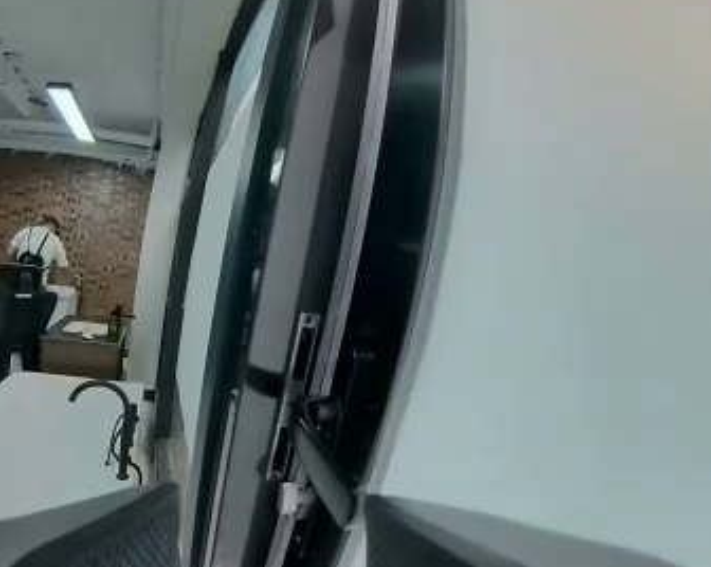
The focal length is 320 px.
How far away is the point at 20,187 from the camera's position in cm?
259.2

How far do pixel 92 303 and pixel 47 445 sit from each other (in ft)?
9.654

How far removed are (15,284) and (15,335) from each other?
34.0 cm

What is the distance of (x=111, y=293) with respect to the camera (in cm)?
325.8

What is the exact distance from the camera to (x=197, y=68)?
2053 millimetres

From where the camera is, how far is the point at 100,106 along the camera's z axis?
8.330ft

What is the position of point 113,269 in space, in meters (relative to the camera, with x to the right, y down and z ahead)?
(-3.018, -0.286, 3.273)

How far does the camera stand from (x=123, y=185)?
332.4 cm

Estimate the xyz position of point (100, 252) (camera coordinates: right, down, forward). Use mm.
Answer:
(-3144, -517, 3182)

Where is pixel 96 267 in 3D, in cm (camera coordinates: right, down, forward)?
(-320.7, -32.8, 315.4)

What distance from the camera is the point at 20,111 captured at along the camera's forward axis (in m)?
2.176

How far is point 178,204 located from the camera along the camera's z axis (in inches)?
104.74

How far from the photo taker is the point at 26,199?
2646mm

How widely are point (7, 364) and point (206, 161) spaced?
1.917 meters

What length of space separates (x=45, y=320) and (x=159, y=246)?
1.292 meters

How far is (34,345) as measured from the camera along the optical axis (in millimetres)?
1403
